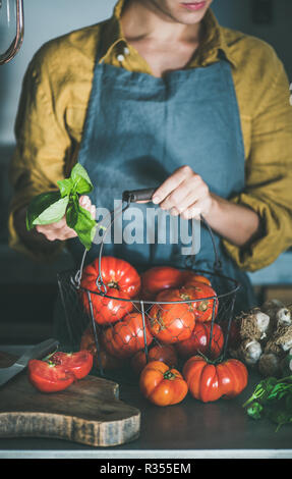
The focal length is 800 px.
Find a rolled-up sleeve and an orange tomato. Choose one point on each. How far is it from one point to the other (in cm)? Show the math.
Rolled-up sleeve: pixel (35, 145), depth: about 155.1 cm
Orange tomato: pixel (162, 384), depth: about 111.4 cm
Difference in the image plane: about 45.1 cm
Depth difference = 155.1 - 111.4 = 43.7 cm
Distance = sqrt(difference in the image plane^2 + depth difference^2) = sqrt(45.1^2 + 43.7^2) = 62.8 cm
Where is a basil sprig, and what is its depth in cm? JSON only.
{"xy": [65, 206], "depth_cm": 116.0}
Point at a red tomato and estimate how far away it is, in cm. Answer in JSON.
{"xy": [115, 286], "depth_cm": 123.6}
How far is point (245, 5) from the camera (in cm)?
176.9
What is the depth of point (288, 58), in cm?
175.9
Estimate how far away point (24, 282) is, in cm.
195.3
